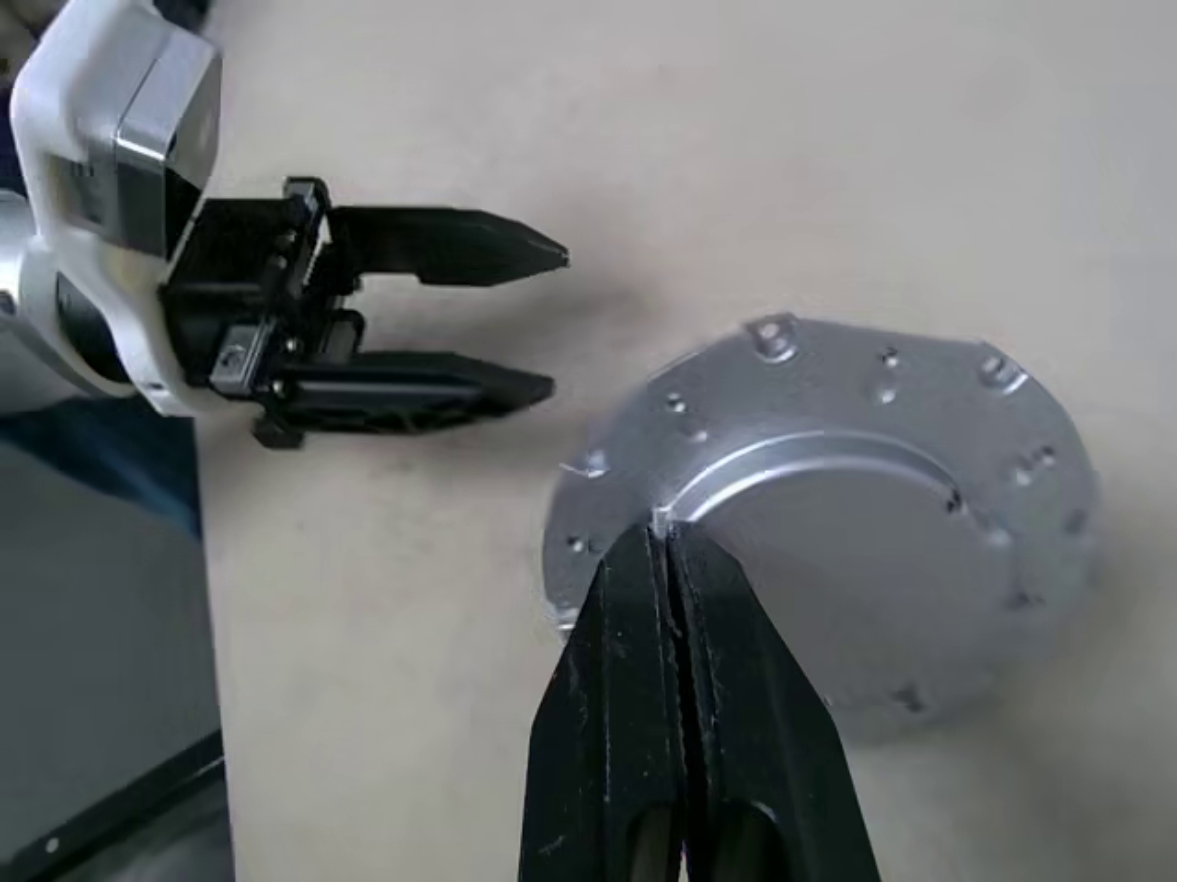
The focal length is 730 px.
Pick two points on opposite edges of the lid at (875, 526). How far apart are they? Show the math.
Actual size ≈ 8.0 cm
Edges: (600, 429), (1079, 598)
Apparent size = √((1079 - 600)² + (598 - 429)²) = 508 px
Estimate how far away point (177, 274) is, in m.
0.19
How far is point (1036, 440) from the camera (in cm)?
9.9
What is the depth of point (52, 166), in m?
0.15
